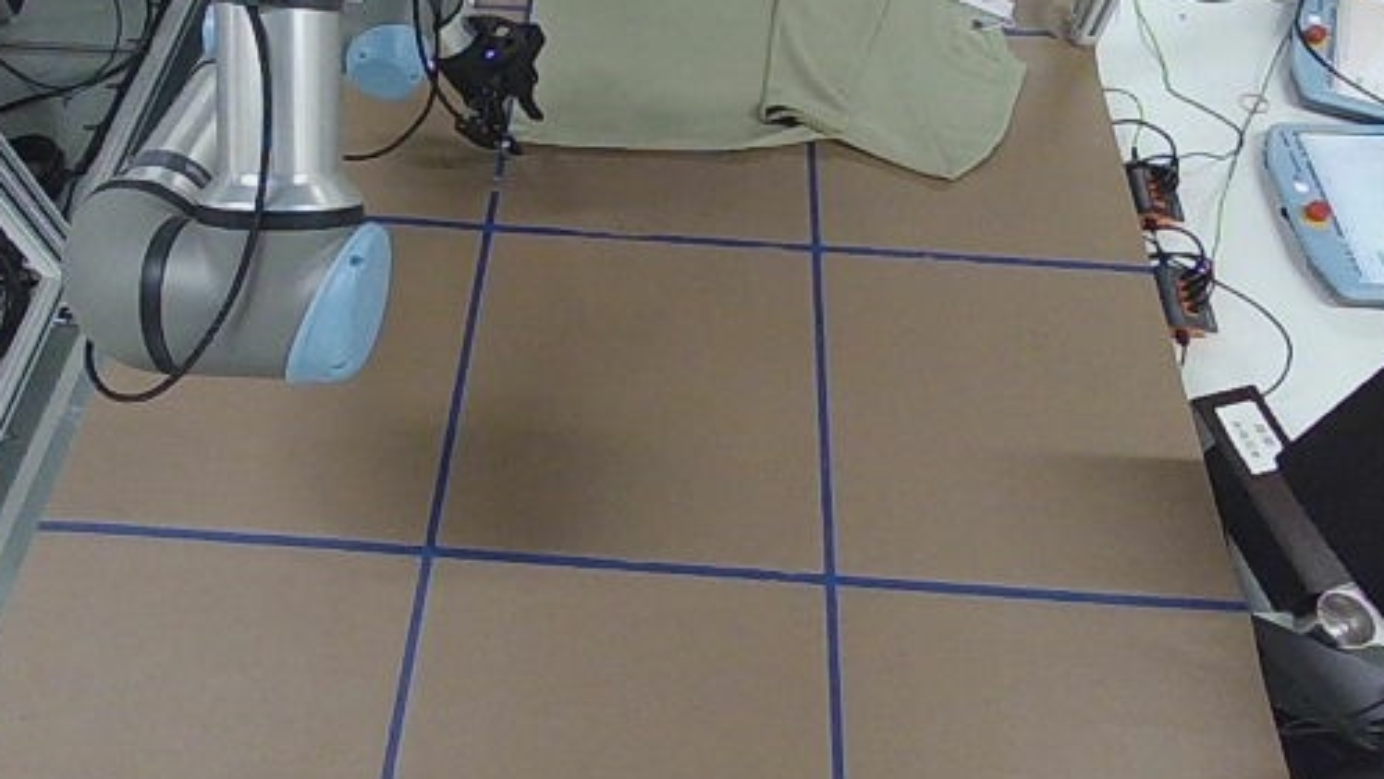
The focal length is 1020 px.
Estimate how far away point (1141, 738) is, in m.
0.92
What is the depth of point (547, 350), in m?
1.15
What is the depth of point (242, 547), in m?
1.02
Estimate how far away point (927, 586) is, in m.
1.00
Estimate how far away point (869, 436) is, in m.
1.09
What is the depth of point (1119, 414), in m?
1.11
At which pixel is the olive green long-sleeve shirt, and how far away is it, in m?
(883, 29), 1.453 m
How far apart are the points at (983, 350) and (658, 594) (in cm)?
46.2
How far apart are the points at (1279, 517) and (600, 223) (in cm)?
80.7
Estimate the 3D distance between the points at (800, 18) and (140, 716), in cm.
115.4
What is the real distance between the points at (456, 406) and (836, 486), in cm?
41.3
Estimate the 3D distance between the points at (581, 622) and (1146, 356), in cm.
69.4
